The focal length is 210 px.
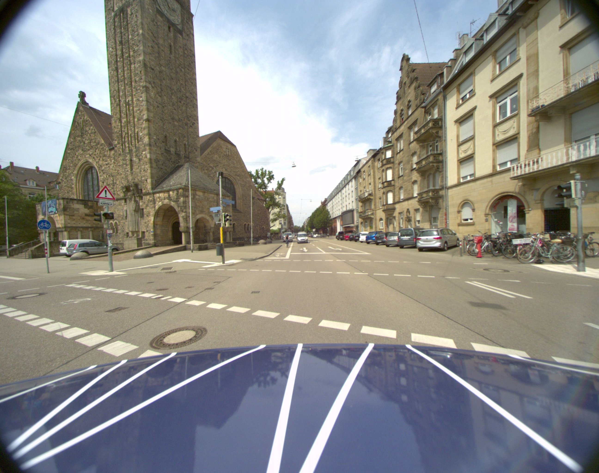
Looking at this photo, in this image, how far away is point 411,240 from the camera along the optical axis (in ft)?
57.9

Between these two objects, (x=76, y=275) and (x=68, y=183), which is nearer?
(x=76, y=275)

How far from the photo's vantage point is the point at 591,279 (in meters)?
6.59

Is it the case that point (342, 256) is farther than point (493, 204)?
No

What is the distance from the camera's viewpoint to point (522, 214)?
55.5 ft

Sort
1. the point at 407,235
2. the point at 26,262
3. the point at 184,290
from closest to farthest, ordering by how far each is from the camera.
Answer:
the point at 184,290
the point at 407,235
the point at 26,262

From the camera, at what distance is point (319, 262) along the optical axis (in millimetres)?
12648

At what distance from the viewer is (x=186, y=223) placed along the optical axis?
71.4 feet

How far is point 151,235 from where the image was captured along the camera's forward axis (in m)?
24.2

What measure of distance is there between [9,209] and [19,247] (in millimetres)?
9346

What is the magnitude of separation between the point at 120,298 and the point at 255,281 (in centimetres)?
408

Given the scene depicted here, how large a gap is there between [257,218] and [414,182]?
3017cm

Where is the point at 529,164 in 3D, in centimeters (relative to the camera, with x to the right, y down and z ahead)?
(1477, -481, 1357)

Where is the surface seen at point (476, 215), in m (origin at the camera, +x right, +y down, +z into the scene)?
(14.90, -2.01, 17.82)

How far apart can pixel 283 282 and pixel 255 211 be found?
38.7 metres

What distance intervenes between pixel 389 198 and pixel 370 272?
2770 centimetres

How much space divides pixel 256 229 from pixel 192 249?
1004 inches

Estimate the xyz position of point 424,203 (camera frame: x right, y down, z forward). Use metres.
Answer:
(14.28, -4.04, 24.23)

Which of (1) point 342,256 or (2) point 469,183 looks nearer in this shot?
(1) point 342,256

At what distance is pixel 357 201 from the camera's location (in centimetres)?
5398

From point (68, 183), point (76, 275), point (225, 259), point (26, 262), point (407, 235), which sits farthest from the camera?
point (68, 183)

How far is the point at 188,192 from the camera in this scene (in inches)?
866

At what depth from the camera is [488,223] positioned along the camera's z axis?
16762 mm
